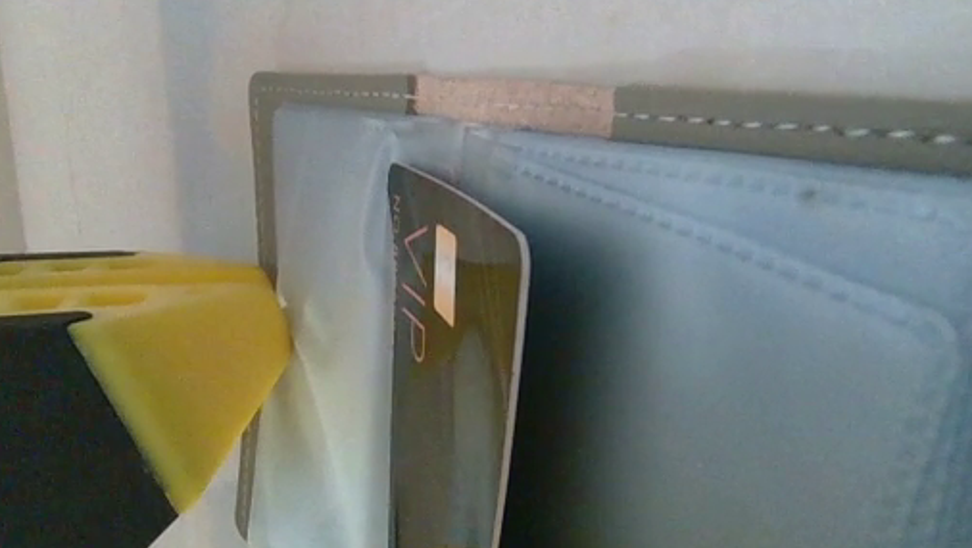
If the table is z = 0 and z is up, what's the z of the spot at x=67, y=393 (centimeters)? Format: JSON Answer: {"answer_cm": 4.7}
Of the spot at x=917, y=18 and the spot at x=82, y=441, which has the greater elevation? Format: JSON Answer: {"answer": "spot at x=82, y=441"}
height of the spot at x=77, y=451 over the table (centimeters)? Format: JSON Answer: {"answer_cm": 4.7}
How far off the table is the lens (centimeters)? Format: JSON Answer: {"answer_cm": 6.3}
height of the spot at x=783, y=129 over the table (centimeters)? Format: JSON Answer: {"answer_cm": 0.0}
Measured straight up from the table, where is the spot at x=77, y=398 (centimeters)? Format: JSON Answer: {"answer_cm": 4.6}
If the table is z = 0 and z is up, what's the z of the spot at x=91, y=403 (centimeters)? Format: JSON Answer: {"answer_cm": 4.4}
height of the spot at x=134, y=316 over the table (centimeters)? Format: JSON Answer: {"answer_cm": 3.6}
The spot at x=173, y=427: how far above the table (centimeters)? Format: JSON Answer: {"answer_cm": 3.3}
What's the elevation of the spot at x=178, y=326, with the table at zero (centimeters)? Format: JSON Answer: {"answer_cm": 3.0}
